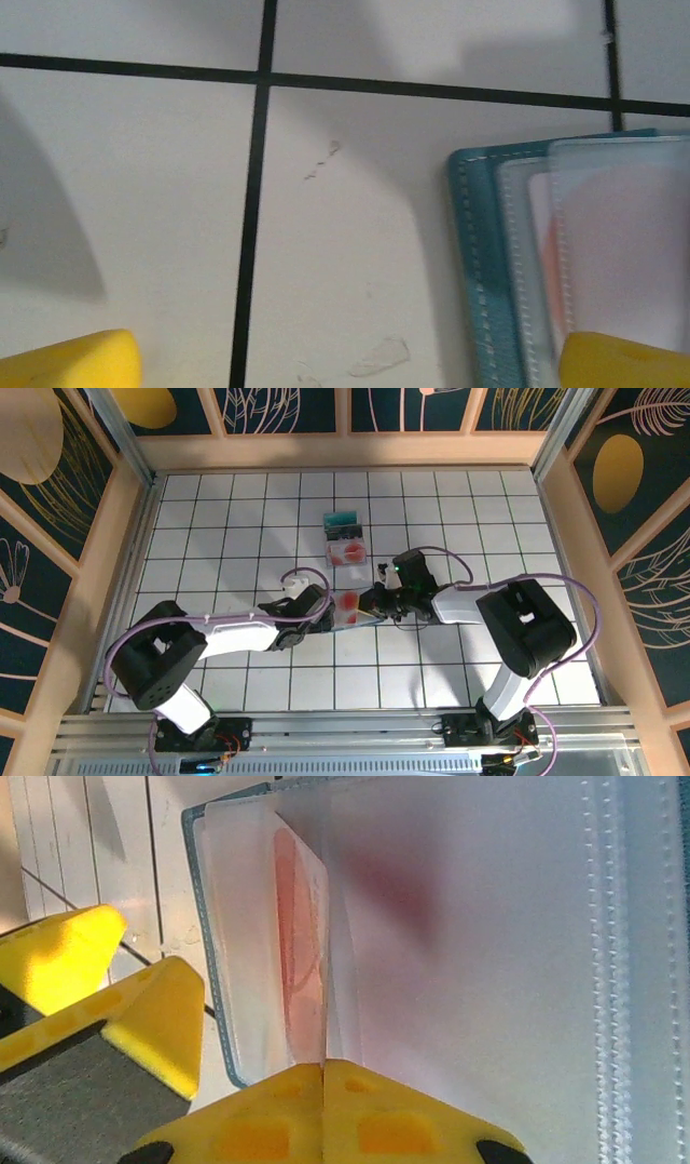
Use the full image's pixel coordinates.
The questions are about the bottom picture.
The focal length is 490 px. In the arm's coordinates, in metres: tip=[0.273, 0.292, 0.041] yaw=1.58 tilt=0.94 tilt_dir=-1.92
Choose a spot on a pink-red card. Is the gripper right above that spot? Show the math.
Pink-red card: pixel (301, 941)
Where the gripper would land: (420, 1045)
Offset right in the picture ≈ -0.033 m
Offset up in the picture ≈ 0.019 m
Picture right, in the arm's axes = (cos(yaw), sin(yaw)) = (cos(1.58), sin(1.58)) = (-0.009, 1.000)
Picture up, in the arm's axes = (-sin(yaw), cos(yaw)) = (-1.000, -0.009)
Move = offset right · picture right + offset up · picture up = -0.033 · (-0.009, 1.000) + 0.019 · (-1.000, -0.009) = (-0.019, -0.033) m
New position = tip + move = (0.273, 0.292) + (-0.019, -0.033) = (0.254, 0.259) m
Length of the move = √((-0.019)² + (-0.033)²) = 0.038 m
Lined up (within 0.02 m)? 0.038 ≥ 0.02, so no
